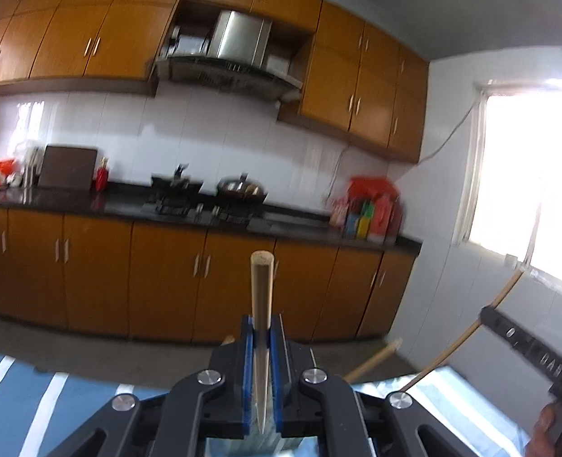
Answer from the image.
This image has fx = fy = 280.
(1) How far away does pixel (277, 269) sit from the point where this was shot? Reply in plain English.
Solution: About 5.1 feet.
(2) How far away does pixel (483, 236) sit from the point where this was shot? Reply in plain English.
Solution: About 5.2 feet.
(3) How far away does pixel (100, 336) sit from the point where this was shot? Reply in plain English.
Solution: About 4.3 feet.
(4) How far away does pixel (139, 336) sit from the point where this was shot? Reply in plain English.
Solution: About 4.4 feet.
